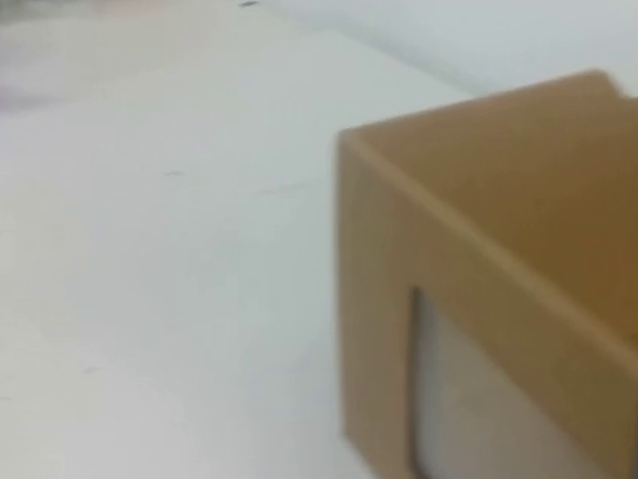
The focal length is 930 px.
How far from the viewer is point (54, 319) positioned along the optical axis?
0.615 m

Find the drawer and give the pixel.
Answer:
(485, 234)

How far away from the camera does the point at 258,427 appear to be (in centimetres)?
52.4

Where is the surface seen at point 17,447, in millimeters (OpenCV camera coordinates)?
(-163, 113, 513)

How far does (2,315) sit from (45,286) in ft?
0.129

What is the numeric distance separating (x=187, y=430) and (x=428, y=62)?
59.4 cm

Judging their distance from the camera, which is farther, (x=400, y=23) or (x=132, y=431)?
(x=400, y=23)

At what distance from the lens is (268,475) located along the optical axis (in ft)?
1.617

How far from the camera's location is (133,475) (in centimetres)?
49.4

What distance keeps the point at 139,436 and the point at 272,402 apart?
77 millimetres

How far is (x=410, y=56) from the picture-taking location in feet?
3.356

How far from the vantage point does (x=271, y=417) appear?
0.531m

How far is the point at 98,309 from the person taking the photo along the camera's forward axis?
2.048ft

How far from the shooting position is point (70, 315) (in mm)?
619

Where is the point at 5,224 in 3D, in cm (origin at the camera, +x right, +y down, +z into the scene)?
(-23.9, -1.1, 72.4)

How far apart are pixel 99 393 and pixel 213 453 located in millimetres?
88
